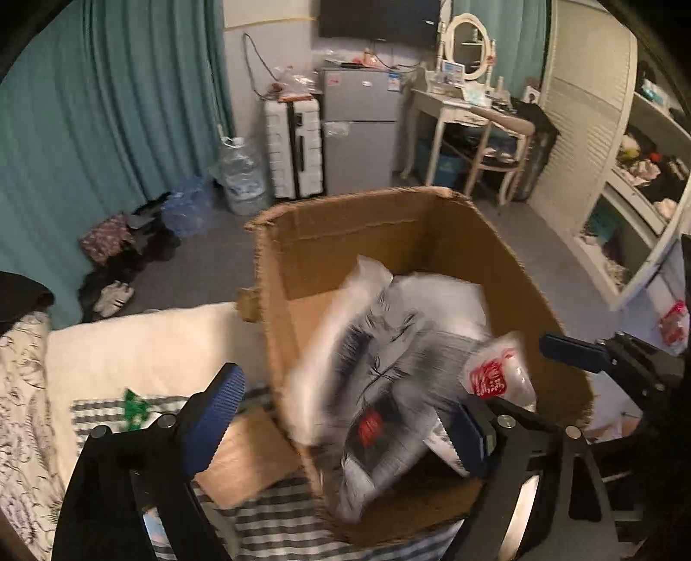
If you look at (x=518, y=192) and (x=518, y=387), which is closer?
(x=518, y=387)

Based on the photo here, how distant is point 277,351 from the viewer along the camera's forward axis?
16.6 cm

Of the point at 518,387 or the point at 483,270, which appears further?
the point at 483,270

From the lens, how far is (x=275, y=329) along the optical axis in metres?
0.186

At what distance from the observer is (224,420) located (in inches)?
3.55

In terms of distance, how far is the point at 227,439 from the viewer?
0.679 ft

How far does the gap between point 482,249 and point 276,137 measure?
4.058 feet

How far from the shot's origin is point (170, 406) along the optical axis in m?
0.250

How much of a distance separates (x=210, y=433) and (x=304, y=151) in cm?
140.1

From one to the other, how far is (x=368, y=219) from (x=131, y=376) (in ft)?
1.227

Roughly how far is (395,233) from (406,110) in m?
1.620

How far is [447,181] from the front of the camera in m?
1.565

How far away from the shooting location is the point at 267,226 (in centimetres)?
22.8

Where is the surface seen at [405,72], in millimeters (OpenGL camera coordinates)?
(436, 1383, -1170)

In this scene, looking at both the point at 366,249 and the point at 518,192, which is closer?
the point at 366,249

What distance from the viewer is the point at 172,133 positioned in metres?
1.279

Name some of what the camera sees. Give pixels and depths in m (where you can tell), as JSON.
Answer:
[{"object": "blurred grey-white packet", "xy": [389, 376]}, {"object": "checked cloth", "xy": [277, 522]}, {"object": "fridge", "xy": [359, 130], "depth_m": 1.178}, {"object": "open cardboard box", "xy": [354, 225], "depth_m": 0.270}, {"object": "pillow", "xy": [143, 345], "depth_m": 0.308}]

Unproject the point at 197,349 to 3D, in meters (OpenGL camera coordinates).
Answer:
(-0.181, -0.071, -0.312)
